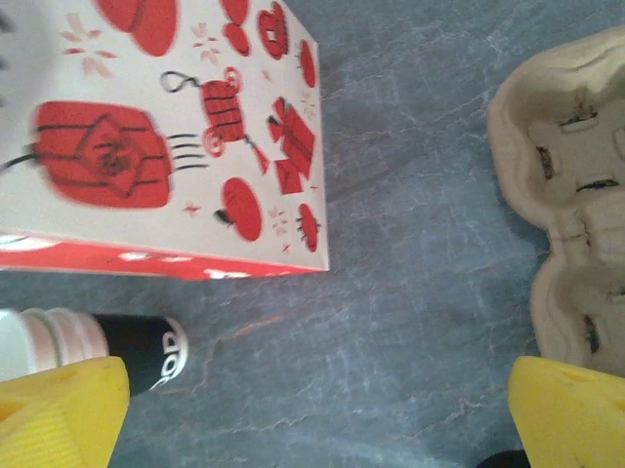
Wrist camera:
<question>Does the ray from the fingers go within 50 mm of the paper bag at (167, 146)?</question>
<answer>no</answer>
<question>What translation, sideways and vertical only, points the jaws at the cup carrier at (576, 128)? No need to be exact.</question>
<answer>right by 166 mm, up by 26 mm</answer>
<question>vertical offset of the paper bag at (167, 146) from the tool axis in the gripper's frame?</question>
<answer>up by 30 mm</answer>
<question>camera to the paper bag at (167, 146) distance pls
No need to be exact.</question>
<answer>178 mm</answer>
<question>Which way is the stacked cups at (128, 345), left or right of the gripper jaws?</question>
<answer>left</answer>
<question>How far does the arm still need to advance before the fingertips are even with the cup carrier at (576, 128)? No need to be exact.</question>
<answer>178 mm</answer>
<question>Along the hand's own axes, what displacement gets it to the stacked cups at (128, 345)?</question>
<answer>left by 152 mm, down by 145 mm, forward by 166 mm</answer>
